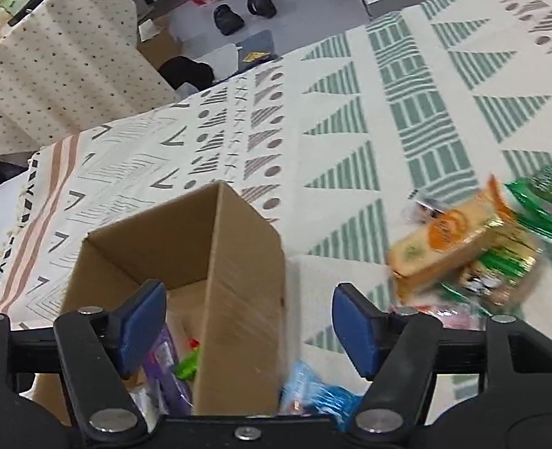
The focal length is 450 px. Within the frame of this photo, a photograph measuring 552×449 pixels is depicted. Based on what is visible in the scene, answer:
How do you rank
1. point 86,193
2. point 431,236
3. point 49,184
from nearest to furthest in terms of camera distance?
point 431,236 < point 86,193 < point 49,184

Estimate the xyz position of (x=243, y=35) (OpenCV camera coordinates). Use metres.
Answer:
(-0.137, -0.830, 1.868)

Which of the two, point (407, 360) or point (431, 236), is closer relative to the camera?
point (407, 360)

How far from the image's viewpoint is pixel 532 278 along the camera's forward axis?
259 mm

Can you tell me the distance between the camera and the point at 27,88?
0.787m

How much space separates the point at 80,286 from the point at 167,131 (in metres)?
0.359

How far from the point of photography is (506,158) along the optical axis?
1.099 feet

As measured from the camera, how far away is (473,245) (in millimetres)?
271

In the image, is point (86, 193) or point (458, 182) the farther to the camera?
point (86, 193)

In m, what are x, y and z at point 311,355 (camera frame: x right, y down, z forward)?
(0.026, 0.094, 0.314)

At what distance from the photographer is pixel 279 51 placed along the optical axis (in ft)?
5.319

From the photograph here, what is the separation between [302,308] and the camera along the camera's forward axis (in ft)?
1.133

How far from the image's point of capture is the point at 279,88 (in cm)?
56.4

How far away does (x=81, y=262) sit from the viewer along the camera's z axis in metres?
0.355

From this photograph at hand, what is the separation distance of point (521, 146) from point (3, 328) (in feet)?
1.228

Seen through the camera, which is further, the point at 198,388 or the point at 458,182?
the point at 458,182

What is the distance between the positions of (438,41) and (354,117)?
150 mm

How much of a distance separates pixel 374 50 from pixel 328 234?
0.920 feet

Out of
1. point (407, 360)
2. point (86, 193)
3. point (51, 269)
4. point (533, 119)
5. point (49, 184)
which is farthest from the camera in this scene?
point (49, 184)

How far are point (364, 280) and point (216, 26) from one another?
6.743 feet

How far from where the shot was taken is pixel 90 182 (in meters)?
0.666

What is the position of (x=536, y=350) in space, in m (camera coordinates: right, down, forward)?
(0.053, 0.026, 0.078)

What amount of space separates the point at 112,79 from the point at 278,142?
0.608 m
